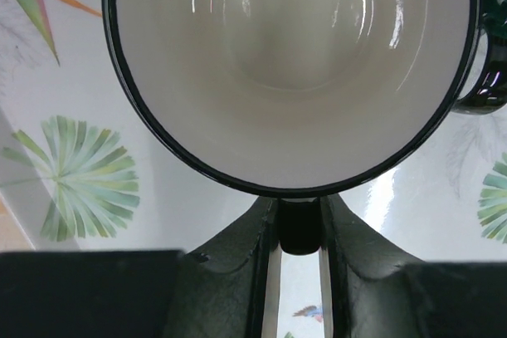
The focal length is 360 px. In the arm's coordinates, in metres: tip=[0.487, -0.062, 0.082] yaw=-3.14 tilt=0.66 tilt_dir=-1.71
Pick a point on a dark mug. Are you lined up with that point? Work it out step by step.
Dark mug: at (293, 48)
Spot straight below the gripper: (300, 190)
Error right in the picture ≈ -0.004 m
Error up in the picture ≈ 0.056 m
Picture right, in the arm's axes = (cos(yaw), sin(yaw)) = (cos(-3.14), sin(-3.14)) = (-1.000, -0.002)
Picture up, in the arm's axes = (-sin(yaw), cos(yaw)) = (0.002, -1.000)
Move = error right × picture right + error up × picture up = -0.004 × (-1.000, -0.002) + 0.056 × (0.002, -1.000) = (0.004, -0.056) m
Goal = tip + move = (0.487, -0.062) + (0.004, -0.056) = (0.491, -0.118) m
Distance to move = √(0.004² + (-0.056)²) = 0.056 m
Lined up (within 0.02 m)? 0.056 ≥ 0.02, so no
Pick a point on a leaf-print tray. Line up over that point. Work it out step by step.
Leaf-print tray: at (486, 197)
Spot straight below the gripper: (300, 190)
Error right in the picture ≈ 0.121 m
Error up in the picture ≈ -0.028 m
Picture right, in the arm's axes = (cos(yaw), sin(yaw)) = (cos(-3.14), sin(-3.14)) = (-1.000, -0.002)
Picture up, in the arm's axes = (-sin(yaw), cos(yaw)) = (0.002, -1.000)
Move = error right × picture right + error up × picture up = 0.121 × (-1.000, -0.002) + (-0.028) × (0.002, -1.000) = (-0.121, 0.028) m
Goal = tip + move = (0.487, -0.062) + (-0.121, 0.028) = (0.366, -0.034) m
Distance to move = √((-0.121)² + 0.028²) = 0.124 m
Lined up before the move (within 0.02 m)? 0.124 ≥ 0.02, so no
